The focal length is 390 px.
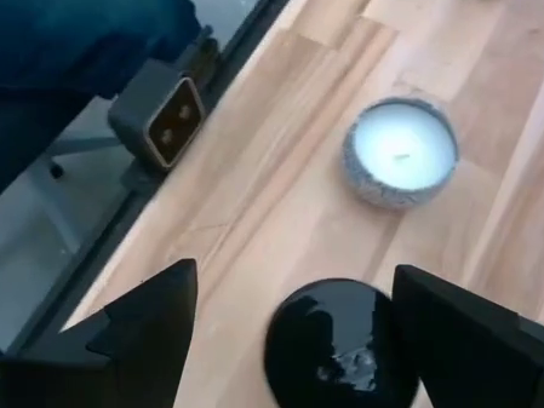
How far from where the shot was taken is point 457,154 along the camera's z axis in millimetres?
215

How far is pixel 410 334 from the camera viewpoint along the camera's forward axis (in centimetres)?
9.6

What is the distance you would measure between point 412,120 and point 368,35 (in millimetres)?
95

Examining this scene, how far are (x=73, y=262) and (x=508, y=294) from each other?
0.833 ft

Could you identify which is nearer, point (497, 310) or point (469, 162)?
point (497, 310)

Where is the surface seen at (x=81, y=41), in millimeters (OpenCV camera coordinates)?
(-243, -207, 495)

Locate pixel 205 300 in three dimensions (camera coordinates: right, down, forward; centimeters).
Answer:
(-3.8, 5.6, 22.3)

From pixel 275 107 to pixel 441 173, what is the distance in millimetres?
115

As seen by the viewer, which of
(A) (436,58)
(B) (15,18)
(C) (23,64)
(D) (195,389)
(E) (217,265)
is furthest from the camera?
(C) (23,64)

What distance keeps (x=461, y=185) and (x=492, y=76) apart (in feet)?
0.284

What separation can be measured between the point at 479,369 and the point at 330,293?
0.046m

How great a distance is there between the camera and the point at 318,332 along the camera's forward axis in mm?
107

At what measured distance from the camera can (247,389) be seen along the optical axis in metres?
0.207

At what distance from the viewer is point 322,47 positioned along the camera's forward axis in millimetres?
281

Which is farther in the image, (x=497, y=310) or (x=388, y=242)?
(x=388, y=242)

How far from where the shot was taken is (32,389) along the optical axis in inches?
1.53

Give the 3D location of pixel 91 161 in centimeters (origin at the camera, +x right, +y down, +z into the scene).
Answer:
(-48.0, -11.2, 102.7)

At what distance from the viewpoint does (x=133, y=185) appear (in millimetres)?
246

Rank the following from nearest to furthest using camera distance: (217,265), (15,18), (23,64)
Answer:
(217,265) → (15,18) → (23,64)

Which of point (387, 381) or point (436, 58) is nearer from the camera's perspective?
point (387, 381)

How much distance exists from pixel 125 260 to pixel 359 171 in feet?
0.478

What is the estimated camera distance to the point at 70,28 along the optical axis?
486 mm

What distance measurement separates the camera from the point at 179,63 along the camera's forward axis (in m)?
0.226
